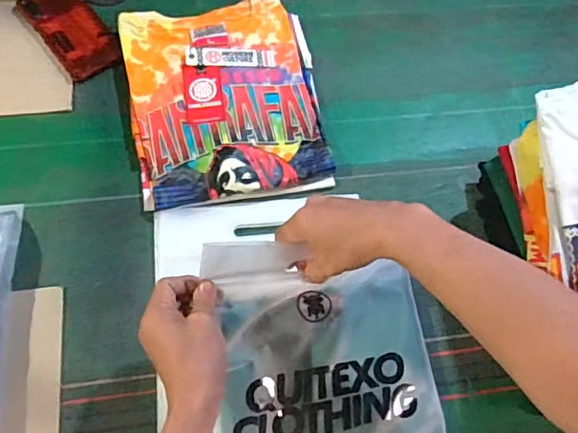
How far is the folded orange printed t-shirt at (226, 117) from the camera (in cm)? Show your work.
Endpoints: (214, 10), (239, 200)
Physical size ≈ 24.7 cm
Size in pixels = √((239 − 214)² + (200 − 10)²) = 192 px
Focal length ≈ 540 px
Distance = focal length × physical size / size in pixels = 540 × 24.7 / 192 = 69.5 cm
